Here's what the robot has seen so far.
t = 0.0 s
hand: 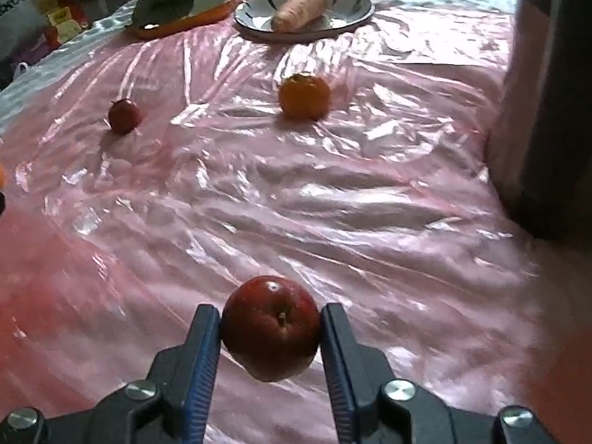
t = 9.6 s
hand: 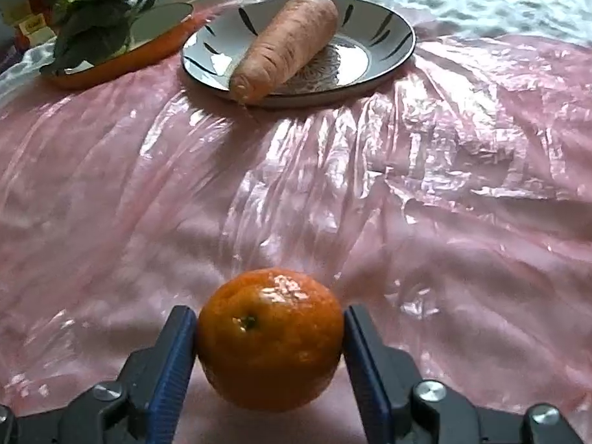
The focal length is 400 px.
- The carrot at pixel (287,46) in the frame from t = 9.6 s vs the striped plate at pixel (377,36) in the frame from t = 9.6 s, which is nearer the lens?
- The carrot.
